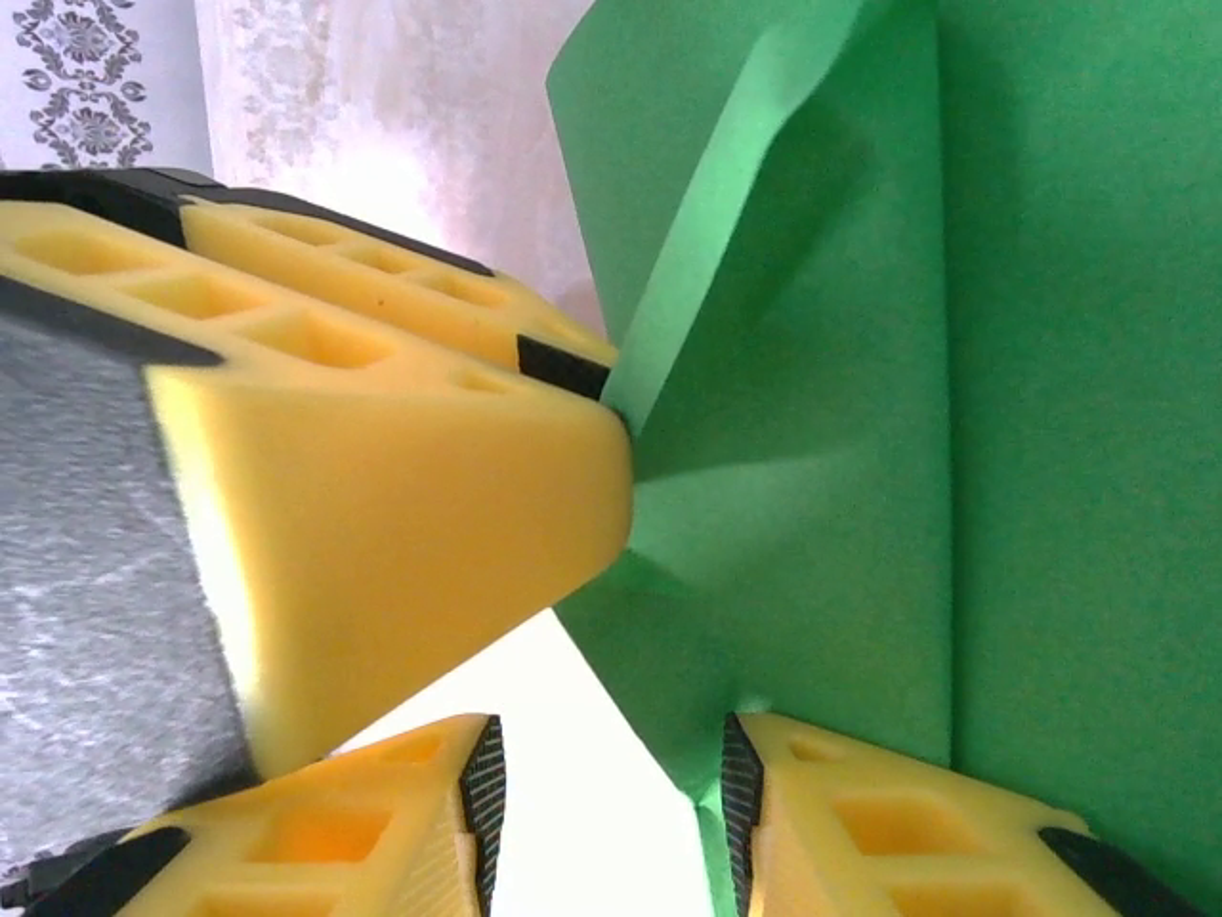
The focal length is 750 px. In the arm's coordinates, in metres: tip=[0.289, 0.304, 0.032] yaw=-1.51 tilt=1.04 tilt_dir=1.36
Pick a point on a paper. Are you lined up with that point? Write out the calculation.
Paper: pixel (766, 170)
Going straight down, the gripper lands at: (659, 735)
Offset right in the image ~ 0.018 m
Offset up in the image ~ 0.066 m
Image right, in the arm's axes = (cos(yaw), sin(yaw)) = (cos(-1.51), sin(-1.51)) = (0.061, -0.998)
Image up, in the arm's axes = (-sin(yaw), cos(yaw)) = (0.998, 0.061)
Move = offset right * image right + offset up * image up = 0.018 * (0.061, -0.998) + 0.066 * (0.998, 0.061) = (0.067, -0.014) m
New position = tip + move = (0.289, 0.304) + (0.067, -0.014) = (0.356, 0.290) m
Distance to move = sqrt(0.067**2 + (-0.014)**2) = 0.068 m
Lined up (within 0.02 m)? 0.068 >= 0.02, so no
